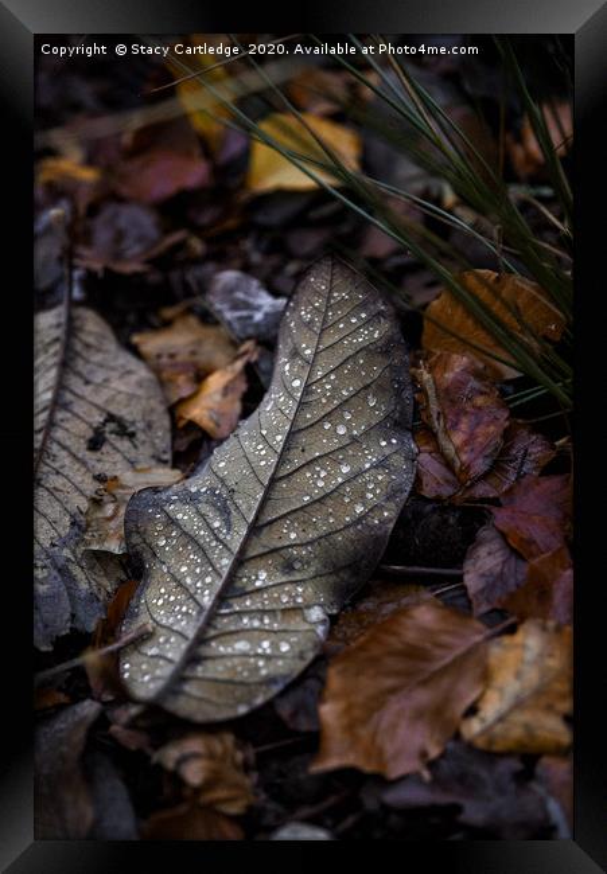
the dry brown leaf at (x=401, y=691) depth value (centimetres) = 38.0
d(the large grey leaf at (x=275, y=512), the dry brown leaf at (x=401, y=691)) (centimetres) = 8.1
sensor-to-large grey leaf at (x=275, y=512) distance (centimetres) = 42.5
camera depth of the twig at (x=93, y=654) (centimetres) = 40.4
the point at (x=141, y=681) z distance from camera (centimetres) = 39.2
